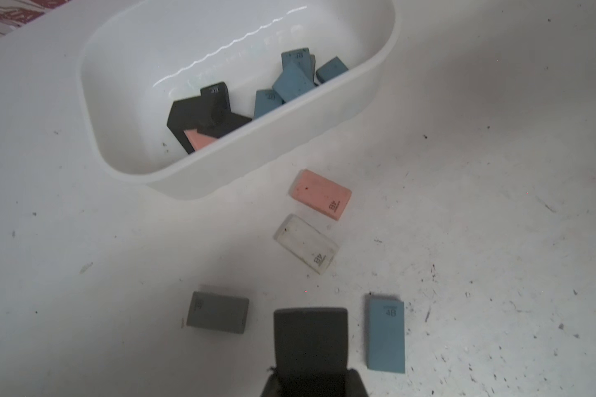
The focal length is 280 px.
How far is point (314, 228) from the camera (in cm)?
23.1
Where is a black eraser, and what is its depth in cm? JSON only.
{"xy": [311, 340], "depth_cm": 8.9}
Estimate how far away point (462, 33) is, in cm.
26.4
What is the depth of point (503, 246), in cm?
20.8
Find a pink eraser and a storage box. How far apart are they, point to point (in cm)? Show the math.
Pink eraser: at (321, 193), depth: about 22.8 cm
Storage box: at (244, 164), depth: about 22.8 cm
Difference across the image: about 6.6 cm
Depth difference = 22.8 - 22.8 = 0.0 cm
Total distance = sqrt(difference across the image^2 + depth difference^2) = sqrt(6.6^2 + 0.0^2) = 6.6 cm
